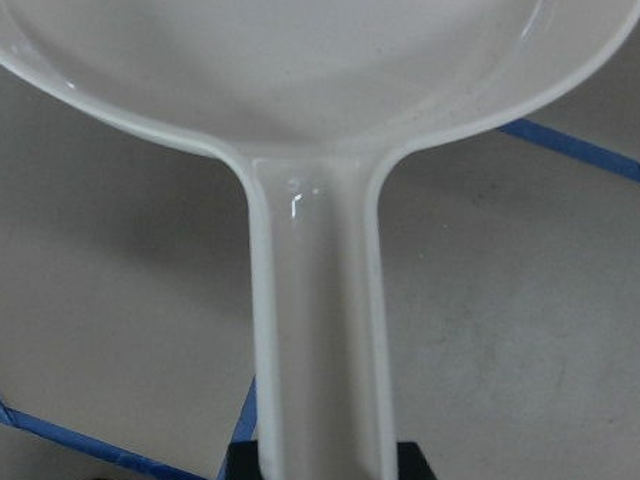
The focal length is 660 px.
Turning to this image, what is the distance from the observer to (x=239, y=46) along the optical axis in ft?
0.705

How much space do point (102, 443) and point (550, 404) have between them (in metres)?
0.243

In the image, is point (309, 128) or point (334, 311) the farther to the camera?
point (309, 128)

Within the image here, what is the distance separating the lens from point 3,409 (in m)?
0.349

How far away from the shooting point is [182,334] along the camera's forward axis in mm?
351

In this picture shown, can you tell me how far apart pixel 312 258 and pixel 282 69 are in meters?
0.089

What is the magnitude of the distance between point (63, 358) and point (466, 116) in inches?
10.19

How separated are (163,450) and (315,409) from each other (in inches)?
9.51

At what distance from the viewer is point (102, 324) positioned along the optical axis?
0.349 metres

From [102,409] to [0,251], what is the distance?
101 mm

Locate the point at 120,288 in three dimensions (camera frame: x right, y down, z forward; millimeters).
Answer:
(-106, 26, 348)

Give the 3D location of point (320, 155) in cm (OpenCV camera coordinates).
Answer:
(0.0, -2.0, 15.9)

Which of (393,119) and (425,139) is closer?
(425,139)

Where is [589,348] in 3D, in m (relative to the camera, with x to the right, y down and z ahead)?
(0.143, 0.058, 0.364)

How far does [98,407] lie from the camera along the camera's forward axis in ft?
1.155

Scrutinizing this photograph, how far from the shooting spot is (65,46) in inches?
7.86

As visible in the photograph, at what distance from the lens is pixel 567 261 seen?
359 mm

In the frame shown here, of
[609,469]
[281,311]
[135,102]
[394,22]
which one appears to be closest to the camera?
[281,311]

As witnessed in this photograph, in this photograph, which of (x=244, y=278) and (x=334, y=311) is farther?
(x=244, y=278)

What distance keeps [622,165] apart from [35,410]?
1.108 ft

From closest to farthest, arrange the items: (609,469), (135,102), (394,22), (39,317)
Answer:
(135,102)
(394,22)
(39,317)
(609,469)

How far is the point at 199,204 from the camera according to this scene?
0.347 metres

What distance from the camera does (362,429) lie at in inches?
5.62
